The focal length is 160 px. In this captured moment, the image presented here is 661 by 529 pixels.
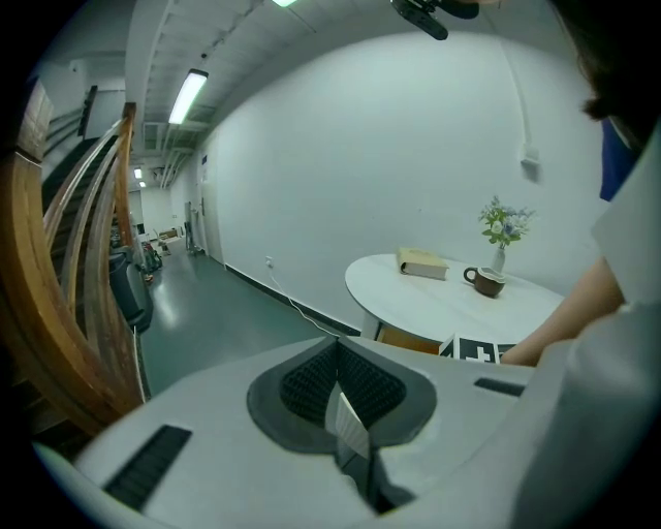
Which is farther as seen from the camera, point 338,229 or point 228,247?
point 228,247

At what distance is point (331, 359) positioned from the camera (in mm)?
94

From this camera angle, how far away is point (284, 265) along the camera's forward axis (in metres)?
1.336

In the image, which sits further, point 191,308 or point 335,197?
point 191,308

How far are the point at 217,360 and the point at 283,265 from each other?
90.1 cm

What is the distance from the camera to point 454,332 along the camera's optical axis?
247 millimetres

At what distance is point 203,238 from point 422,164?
11.098 feet

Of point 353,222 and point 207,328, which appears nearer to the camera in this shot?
point 353,222

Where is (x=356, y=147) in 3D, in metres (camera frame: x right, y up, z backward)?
(0.132, 0.644, -0.749)

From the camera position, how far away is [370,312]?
1.026 feet

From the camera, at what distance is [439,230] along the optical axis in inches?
26.33

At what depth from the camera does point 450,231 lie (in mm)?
641

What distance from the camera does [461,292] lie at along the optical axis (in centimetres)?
38.3

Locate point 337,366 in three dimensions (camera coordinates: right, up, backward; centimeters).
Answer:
(0.3, -7.4, -9.9)

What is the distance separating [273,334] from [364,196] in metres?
1.181

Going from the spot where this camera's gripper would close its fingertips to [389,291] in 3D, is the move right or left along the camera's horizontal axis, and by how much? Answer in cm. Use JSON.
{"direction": "right", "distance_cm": 14.0}

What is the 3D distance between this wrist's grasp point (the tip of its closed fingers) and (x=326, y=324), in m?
1.250

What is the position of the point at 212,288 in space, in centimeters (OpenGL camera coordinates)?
(-145.2, -31.9, -158.6)

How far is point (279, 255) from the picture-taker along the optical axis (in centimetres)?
133.5

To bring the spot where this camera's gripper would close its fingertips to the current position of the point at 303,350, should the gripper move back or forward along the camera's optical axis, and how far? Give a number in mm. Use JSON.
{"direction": "back", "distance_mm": 25}

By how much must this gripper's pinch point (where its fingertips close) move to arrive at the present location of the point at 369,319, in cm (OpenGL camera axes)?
(10.9, -13.3, -37.2)

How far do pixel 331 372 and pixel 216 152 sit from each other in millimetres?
2667

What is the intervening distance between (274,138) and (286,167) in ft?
1.045

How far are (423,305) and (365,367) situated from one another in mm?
328

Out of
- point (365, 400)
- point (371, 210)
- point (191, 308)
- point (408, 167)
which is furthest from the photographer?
point (191, 308)

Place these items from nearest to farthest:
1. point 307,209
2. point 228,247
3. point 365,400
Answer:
point 365,400 < point 307,209 < point 228,247

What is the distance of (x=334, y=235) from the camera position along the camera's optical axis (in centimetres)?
98.8
